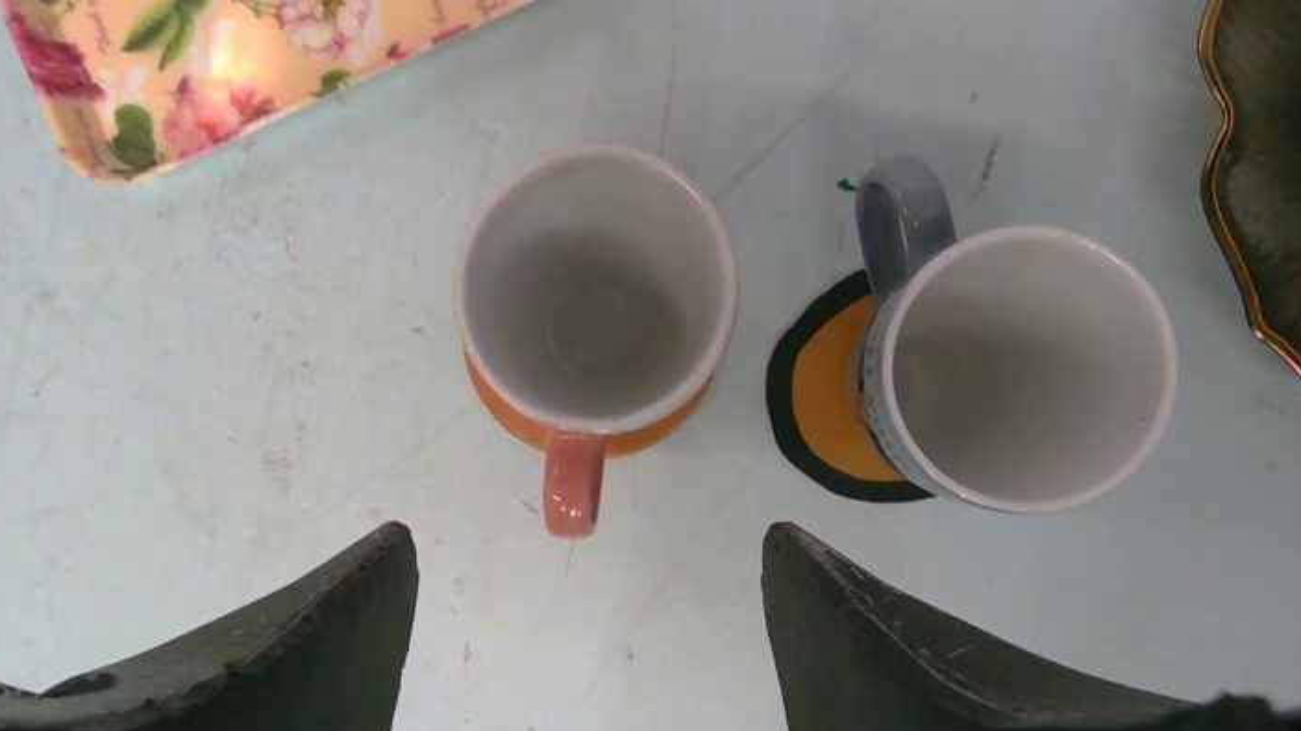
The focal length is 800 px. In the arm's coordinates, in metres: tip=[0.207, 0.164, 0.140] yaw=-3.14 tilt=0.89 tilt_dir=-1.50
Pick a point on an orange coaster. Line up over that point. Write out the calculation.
Orange coaster: pixel (815, 389)
Where the gripper would land: (623, 497)
Gap right in the image ≈ 0.068 m
Gap up in the image ≈ 0.038 m
Image right, in the arm's axes = (cos(yaw), sin(yaw)) = (cos(-3.14), sin(-3.14)) = (-1.000, -0.002)
Image up, in the arm's axes = (-sin(yaw), cos(yaw)) = (0.002, -1.000)
Move = gap right × image right + gap up × image up = 0.068 × (-1.000, -0.002) + 0.038 × (0.002, -1.000) = (-0.068, -0.038) m
New position = tip + move = (0.207, 0.164) + (-0.068, -0.038) = (0.139, 0.126) m
Distance to move = √((-0.068)² + (-0.038)²) = 0.078 m
Lined up already (within 0.02 m)? 0.078 ≥ 0.02, so no
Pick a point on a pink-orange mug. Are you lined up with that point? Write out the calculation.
Pink-orange mug: pixel (596, 276)
Where the gripper would land: (623, 497)
Gap right in the image ≈ -0.008 m
Gap up in the image ≈ 0.076 m
Image right, in the arm's axes = (cos(yaw), sin(yaw)) = (cos(-3.14), sin(-3.14)) = (-1.000, -0.002)
Image up, in the arm's axes = (-sin(yaw), cos(yaw)) = (0.002, -1.000)
Move = gap right × image right + gap up × image up = -0.008 × (-1.000, -0.002) + 0.076 × (0.002, -1.000) = (0.008, -0.076) m
New position = tip + move = (0.207, 0.164) + (0.008, -0.076) = (0.215, 0.088) m
Distance to move = √(0.008² + (-0.076)²) = 0.076 m
Lined up (within 0.02 m)? 0.076 ≥ 0.02, so no
